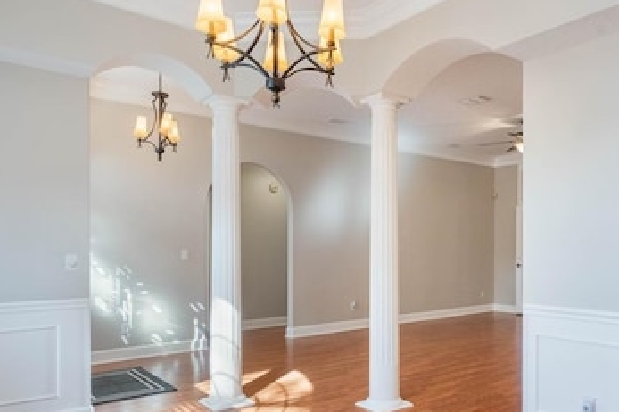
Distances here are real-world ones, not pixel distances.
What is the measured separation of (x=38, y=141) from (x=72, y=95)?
1.35ft

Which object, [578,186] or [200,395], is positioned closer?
[578,186]

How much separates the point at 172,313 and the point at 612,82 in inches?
215

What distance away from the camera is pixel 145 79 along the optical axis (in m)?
5.90

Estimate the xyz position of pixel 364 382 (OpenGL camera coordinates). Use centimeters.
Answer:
(55, -173, -491)

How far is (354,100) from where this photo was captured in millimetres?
4452

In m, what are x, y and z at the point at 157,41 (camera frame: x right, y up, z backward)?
(-1.09, 1.21, -4.26)

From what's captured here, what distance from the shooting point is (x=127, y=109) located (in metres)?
6.51

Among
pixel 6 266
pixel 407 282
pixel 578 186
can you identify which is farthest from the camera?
pixel 407 282

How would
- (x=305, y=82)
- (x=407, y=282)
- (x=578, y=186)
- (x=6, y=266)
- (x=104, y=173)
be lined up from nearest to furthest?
(x=578, y=186) → (x=6, y=266) → (x=305, y=82) → (x=104, y=173) → (x=407, y=282)

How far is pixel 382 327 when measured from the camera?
4166 mm

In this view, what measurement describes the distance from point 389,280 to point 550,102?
73.9 inches

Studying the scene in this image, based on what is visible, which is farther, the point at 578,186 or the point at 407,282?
the point at 407,282

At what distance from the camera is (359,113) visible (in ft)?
21.5

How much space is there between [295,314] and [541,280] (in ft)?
15.3

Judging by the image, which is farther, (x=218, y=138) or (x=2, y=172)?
(x=218, y=138)

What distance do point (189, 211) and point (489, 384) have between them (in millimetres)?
4142

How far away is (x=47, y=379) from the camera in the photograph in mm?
3954

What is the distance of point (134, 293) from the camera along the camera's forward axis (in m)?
6.37

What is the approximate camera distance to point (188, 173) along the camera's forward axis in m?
6.78

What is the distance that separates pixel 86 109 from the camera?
4201 millimetres

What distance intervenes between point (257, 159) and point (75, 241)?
3.38m

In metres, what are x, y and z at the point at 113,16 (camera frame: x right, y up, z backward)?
(-1.34, 1.32, -4.10)
